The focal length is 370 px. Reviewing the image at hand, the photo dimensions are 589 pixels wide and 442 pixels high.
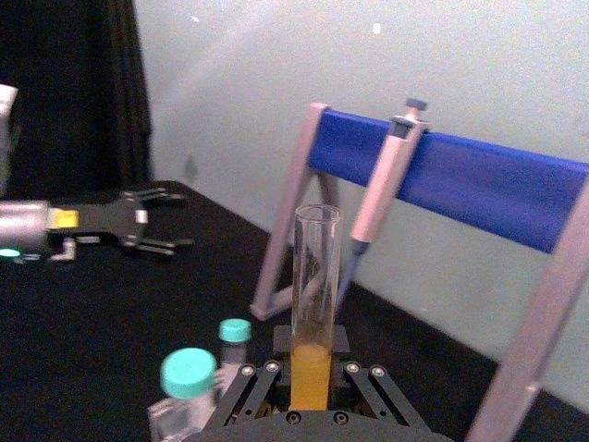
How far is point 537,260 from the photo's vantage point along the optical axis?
38.9 cm

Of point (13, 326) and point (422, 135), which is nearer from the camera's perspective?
point (422, 135)

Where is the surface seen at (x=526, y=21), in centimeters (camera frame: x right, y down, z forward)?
(22.3, -19.1, 34.7)

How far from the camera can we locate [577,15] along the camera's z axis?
32.2 centimetres

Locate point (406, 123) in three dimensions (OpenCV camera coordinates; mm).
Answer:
(96, -83, 311)

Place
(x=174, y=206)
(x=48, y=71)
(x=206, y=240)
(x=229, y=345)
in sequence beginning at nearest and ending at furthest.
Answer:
(x=229, y=345) → (x=174, y=206) → (x=206, y=240) → (x=48, y=71)

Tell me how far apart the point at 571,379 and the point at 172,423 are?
40.6 centimetres

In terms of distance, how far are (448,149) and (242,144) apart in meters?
0.476

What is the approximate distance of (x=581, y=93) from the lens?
331 millimetres

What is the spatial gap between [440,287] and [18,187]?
37.14 inches

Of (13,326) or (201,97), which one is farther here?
(201,97)

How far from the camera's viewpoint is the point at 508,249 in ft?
1.337

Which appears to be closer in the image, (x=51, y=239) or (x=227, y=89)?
(x=51, y=239)

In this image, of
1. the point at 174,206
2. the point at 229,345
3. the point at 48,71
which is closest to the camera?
the point at 229,345

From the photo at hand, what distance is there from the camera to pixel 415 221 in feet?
1.580

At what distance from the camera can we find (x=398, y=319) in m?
0.503

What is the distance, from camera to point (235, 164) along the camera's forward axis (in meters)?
0.752

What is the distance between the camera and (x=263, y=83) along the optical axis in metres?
0.635

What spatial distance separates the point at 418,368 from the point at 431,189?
22.4 centimetres

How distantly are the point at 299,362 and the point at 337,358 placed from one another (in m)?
0.015

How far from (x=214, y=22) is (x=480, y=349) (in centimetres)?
70.4

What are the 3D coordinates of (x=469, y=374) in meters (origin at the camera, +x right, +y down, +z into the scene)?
(0.202, 0.178, 0.419)

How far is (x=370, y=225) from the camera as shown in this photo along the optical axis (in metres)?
0.340
